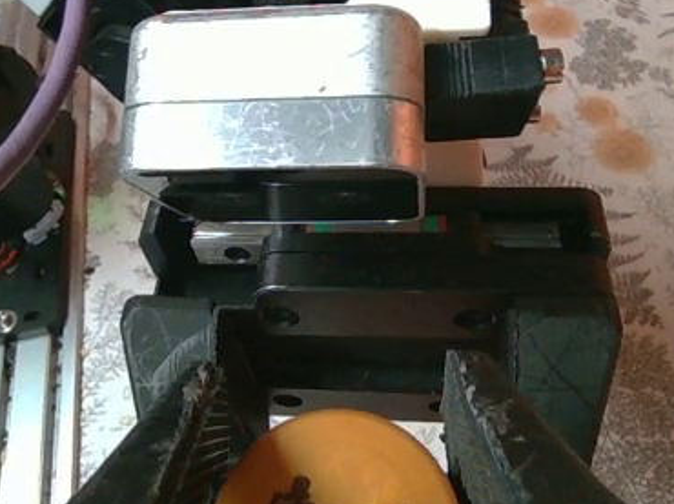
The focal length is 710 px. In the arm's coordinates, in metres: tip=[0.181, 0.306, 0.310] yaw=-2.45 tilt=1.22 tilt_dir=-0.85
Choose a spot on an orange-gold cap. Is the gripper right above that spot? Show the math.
Orange-gold cap: at (337, 499)
Where the gripper would land: below the image
Error right in the image ≈ 0.000 m
Error up in the image ≈ -0.017 m (as if seen from straight overhead; perspective puts the point's pixel above the landing spot)
Image right, in the arm's axes = (cos(yaw), sin(yaw)) = (cos(-2.45), sin(-2.45)) = (-0.770, -0.638)
Image up, in the arm's axes = (-sin(yaw), cos(yaw)) = (0.638, -0.770)
Move = error right * image right + error up * image up = 0.000 * (-0.770, -0.638) + (-0.017) * (0.638, -0.770) = (-0.011, 0.013) m
Goal = tip + move = (0.181, 0.306) + (-0.011, 0.013) = (0.170, 0.319) m
Length of the move = sqrt((-0.011)^2 + 0.013^2) = 0.017 m
Lined up (within 0.02 m)? 0.017 < 0.02, so yes
